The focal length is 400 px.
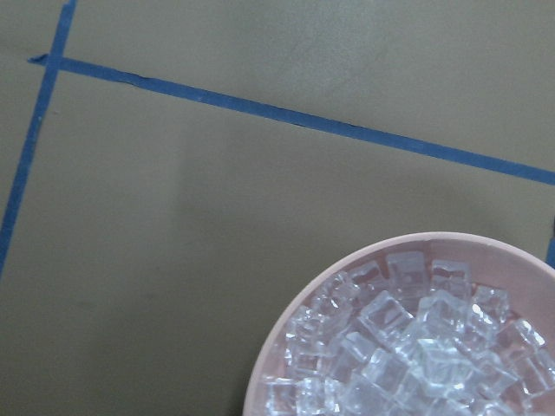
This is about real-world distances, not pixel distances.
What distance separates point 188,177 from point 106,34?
126mm

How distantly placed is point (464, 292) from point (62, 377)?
0.948ft

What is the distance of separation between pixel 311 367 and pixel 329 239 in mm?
93

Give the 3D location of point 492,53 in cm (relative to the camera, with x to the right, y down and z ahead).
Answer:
(16.5, -11.9, 31.0)

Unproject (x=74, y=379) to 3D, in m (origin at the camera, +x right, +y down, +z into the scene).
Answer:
(-0.151, 0.128, 0.296)

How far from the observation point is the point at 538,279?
0.219 metres

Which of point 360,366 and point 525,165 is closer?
point 360,366

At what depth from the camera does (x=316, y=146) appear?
30.5cm

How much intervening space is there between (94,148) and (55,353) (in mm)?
155

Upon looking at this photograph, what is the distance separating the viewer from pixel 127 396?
0.296m

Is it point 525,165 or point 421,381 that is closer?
point 421,381

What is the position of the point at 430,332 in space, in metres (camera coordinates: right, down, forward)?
(0.093, 0.077, 0.244)

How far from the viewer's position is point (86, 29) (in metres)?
0.304

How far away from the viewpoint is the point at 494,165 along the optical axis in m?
0.307

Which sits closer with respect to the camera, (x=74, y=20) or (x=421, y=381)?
(x=421, y=381)

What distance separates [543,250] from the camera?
30.6 cm

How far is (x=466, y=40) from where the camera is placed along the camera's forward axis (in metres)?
0.310

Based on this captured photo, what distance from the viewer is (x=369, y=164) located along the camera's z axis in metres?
0.305

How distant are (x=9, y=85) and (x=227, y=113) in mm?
166

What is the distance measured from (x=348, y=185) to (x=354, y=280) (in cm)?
7.8

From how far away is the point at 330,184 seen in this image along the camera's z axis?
0.997ft
